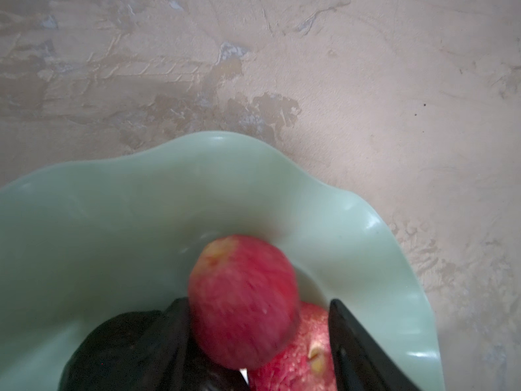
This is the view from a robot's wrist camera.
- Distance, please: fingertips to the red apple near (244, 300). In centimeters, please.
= 1.0
